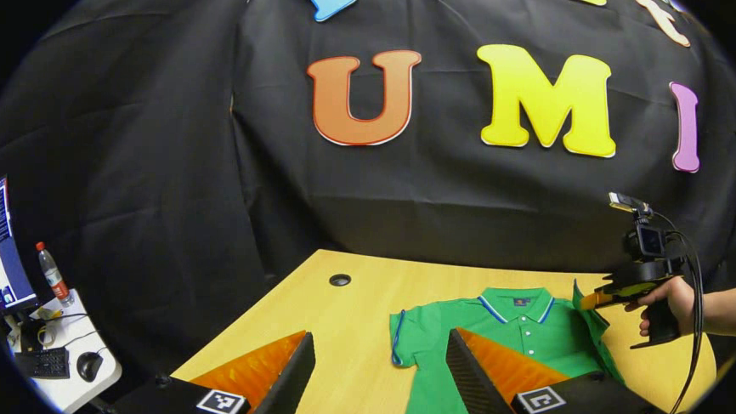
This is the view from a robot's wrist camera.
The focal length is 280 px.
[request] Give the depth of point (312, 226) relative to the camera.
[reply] 79.6 cm
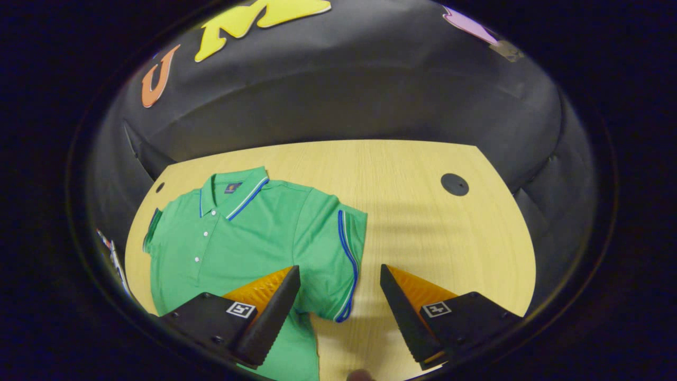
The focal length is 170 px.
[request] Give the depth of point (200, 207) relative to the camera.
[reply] 25.9 cm
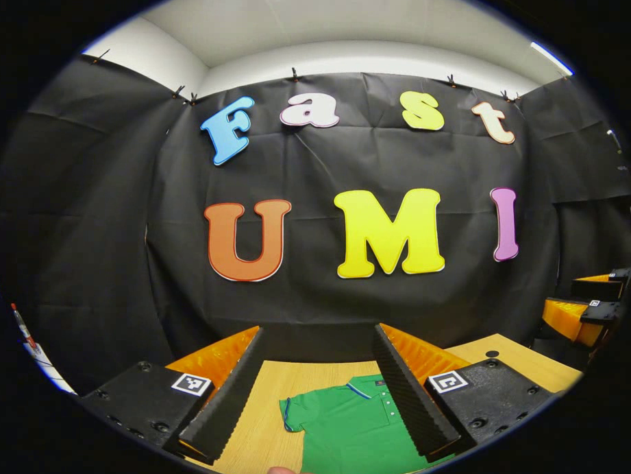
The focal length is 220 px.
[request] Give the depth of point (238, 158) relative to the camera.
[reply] 70.1 cm
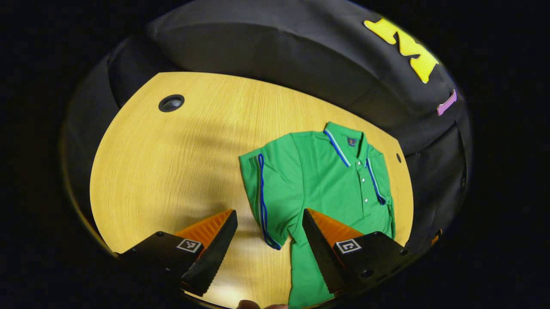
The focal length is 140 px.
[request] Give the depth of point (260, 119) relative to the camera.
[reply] 24.0 cm
